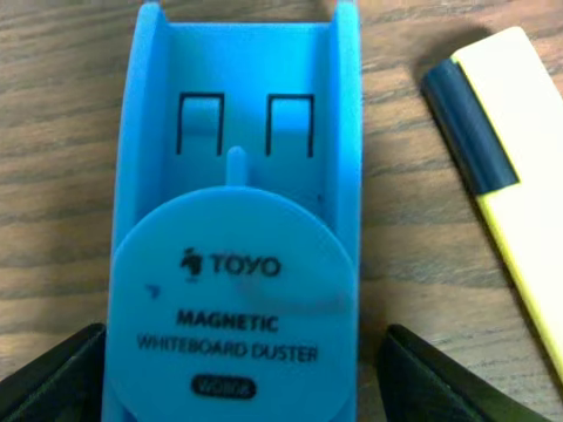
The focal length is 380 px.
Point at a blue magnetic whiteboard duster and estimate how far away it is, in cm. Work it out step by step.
Position in the image: (231, 351)
Endpoints: (116, 209), (359, 215)
Apparent size = √((359 − 116)² + (215 − 209)²) = 243 px
True size ≈ 5.2 cm
Depth = focal length × true size ÷ apparent size = 380 × 5.2 ÷ 243 = 8.1 cm
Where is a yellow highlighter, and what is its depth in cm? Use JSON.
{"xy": [534, 175], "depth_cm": 8.3}
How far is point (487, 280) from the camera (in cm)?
9.8
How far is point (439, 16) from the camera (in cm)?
10.3
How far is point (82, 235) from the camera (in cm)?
10.8
